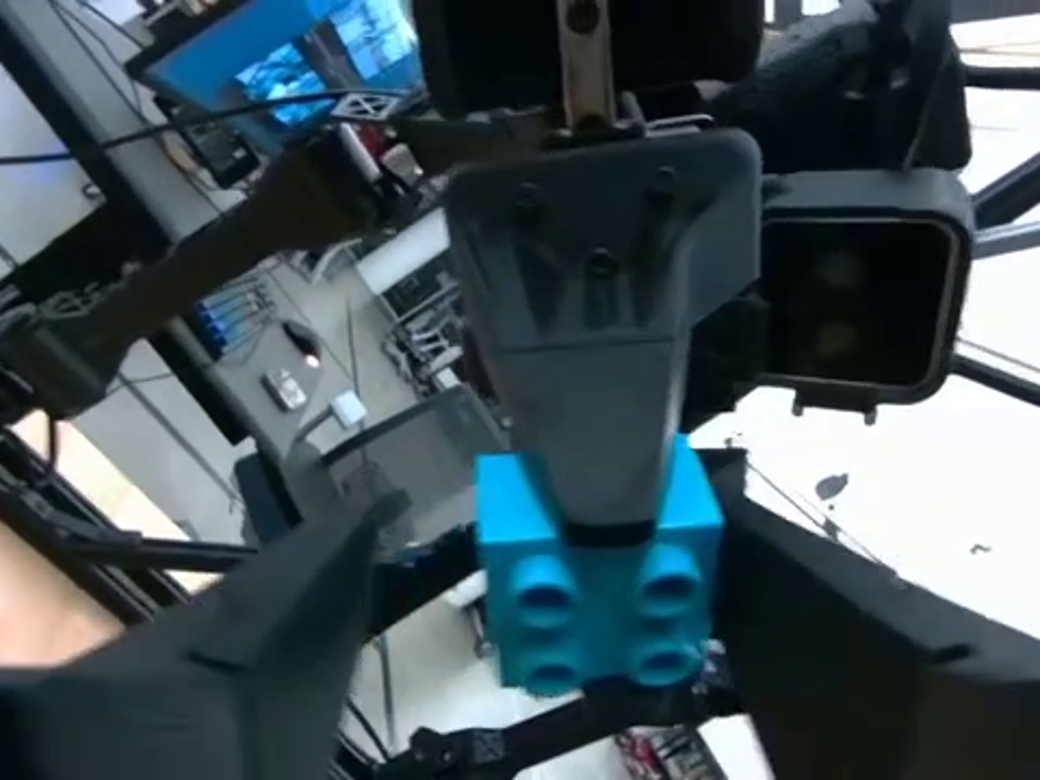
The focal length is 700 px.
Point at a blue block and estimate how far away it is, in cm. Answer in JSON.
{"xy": [599, 614], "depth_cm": 9.2}
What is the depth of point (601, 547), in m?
0.09
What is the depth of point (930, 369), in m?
0.16
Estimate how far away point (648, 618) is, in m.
0.09
